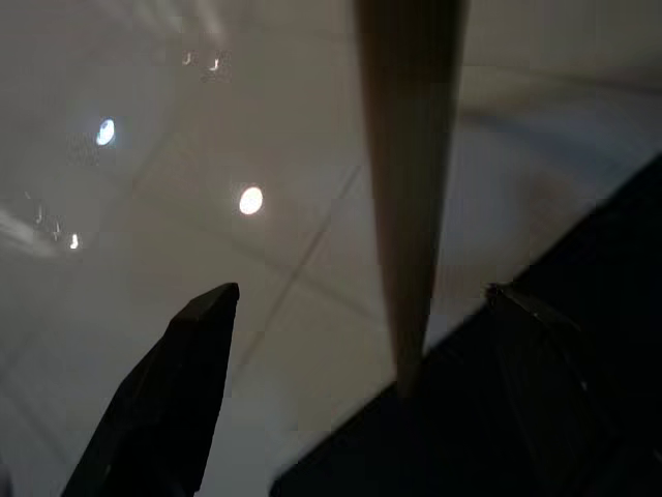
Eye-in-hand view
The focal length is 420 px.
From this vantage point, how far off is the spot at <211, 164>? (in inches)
36.1 inches

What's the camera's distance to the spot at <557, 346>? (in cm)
8.2 centimetres

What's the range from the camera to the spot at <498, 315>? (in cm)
10.6 centimetres

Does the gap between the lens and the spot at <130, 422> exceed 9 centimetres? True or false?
false

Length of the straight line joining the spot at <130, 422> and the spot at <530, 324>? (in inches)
3.2 inches

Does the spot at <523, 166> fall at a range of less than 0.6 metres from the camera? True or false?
false

